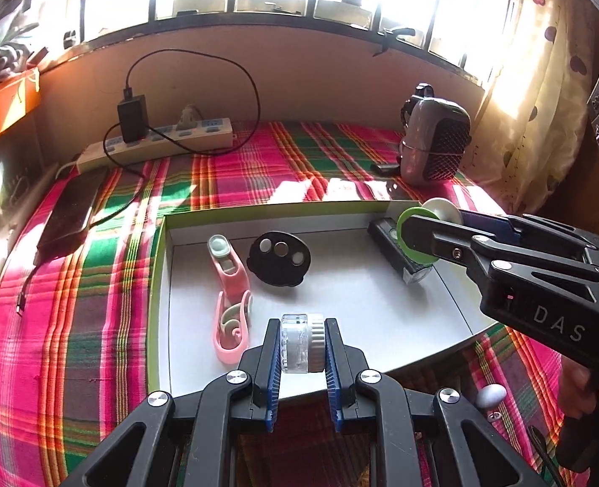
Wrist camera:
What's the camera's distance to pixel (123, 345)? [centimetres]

14.1

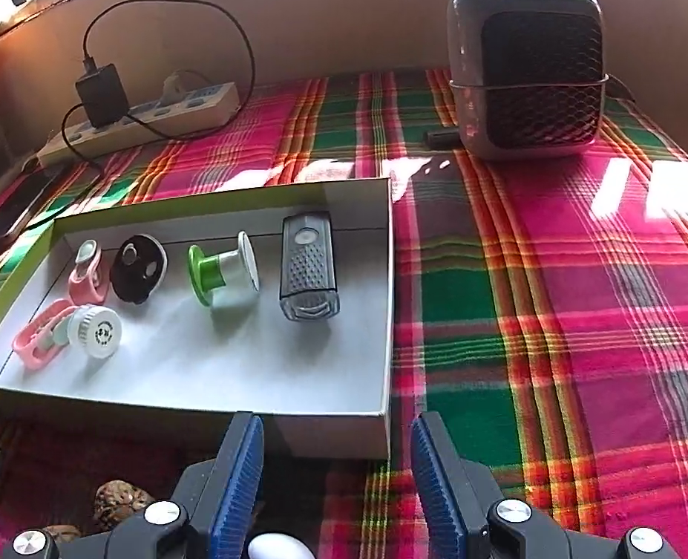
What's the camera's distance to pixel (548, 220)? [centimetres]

26.2

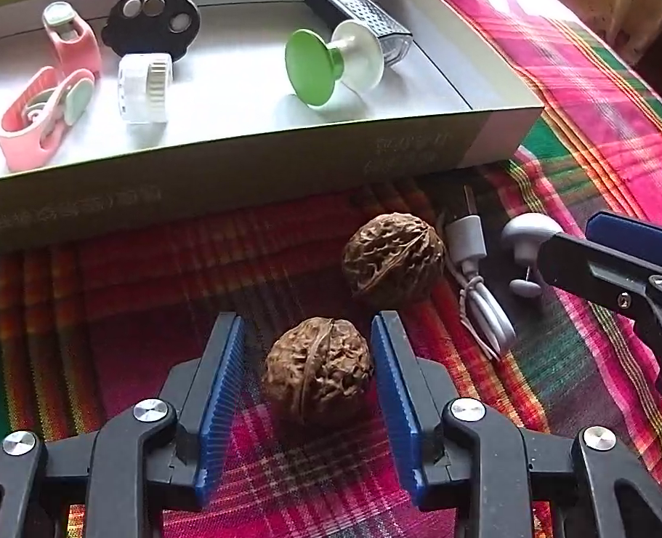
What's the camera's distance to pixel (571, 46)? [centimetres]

31.3

